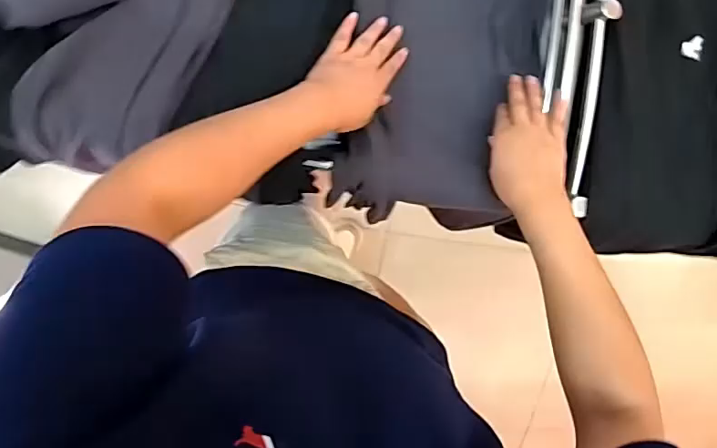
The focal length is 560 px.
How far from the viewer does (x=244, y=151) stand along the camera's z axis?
0.458m

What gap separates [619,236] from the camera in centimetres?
64.2

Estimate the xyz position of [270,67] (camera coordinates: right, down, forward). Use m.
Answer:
(-0.094, -0.167, 0.581)

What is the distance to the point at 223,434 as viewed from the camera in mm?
267

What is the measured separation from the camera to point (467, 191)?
643mm

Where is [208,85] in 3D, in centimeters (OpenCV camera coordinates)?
(-16.0, -14.5, 56.9)

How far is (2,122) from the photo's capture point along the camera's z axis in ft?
1.745

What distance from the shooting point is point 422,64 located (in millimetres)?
659

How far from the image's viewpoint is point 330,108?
532mm

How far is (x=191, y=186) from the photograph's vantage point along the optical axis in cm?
40.8

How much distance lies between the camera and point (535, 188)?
54.8 centimetres
